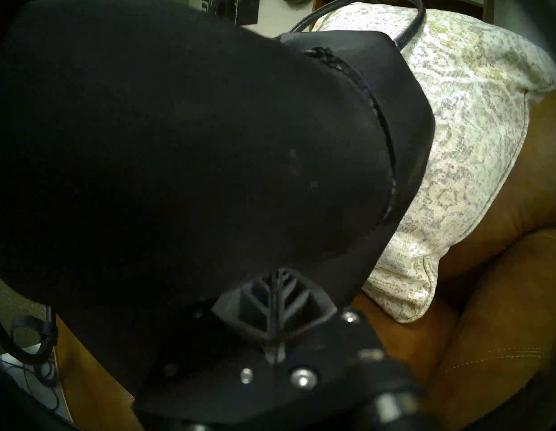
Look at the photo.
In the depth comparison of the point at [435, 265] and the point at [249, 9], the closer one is the point at [435, 265].
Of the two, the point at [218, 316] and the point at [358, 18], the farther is the point at [358, 18].
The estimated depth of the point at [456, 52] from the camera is 16.9 centimetres.
